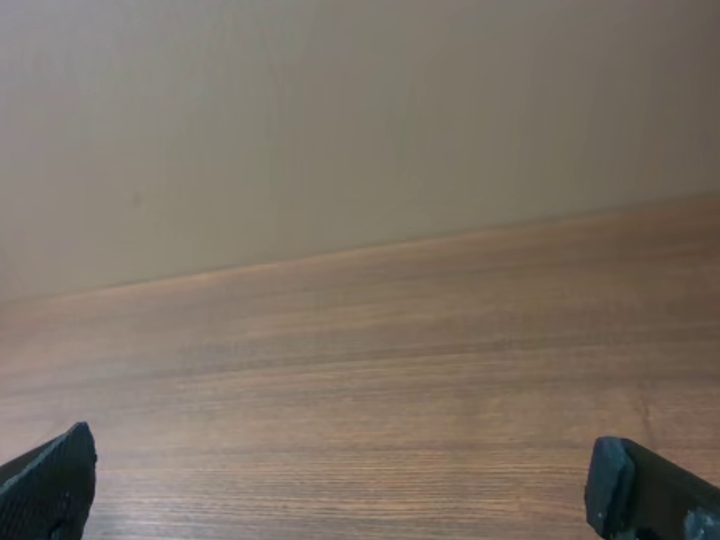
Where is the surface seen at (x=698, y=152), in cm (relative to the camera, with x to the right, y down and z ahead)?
(34.8, -12.1, 54.1)

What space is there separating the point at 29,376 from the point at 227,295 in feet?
0.765

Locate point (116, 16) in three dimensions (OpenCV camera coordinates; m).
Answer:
(-0.272, -0.283, 0.573)

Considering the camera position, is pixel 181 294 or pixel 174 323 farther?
pixel 181 294

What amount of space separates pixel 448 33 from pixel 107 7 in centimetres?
37.7

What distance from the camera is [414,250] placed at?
0.608 meters

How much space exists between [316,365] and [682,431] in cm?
27.0

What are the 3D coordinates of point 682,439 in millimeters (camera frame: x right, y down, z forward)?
(184, 97, 300)

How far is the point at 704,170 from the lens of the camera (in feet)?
1.798

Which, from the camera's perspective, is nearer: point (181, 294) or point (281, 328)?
point (281, 328)

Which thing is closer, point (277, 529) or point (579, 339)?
point (277, 529)

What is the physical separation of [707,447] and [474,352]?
0.165 m

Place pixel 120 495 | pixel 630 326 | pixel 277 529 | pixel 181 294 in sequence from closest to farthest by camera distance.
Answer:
1. pixel 277 529
2. pixel 120 495
3. pixel 630 326
4. pixel 181 294

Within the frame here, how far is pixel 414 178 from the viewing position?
0.605 m

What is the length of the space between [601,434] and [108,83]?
0.623 m

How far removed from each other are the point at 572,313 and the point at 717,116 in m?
0.277

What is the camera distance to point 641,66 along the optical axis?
0.512 m

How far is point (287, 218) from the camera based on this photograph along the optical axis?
657 mm

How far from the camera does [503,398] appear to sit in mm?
363

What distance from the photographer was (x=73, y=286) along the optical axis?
0.775 m

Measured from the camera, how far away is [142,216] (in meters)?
0.694

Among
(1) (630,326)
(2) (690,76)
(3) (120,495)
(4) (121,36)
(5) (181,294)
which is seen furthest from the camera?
(5) (181,294)

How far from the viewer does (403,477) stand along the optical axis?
0.324 metres
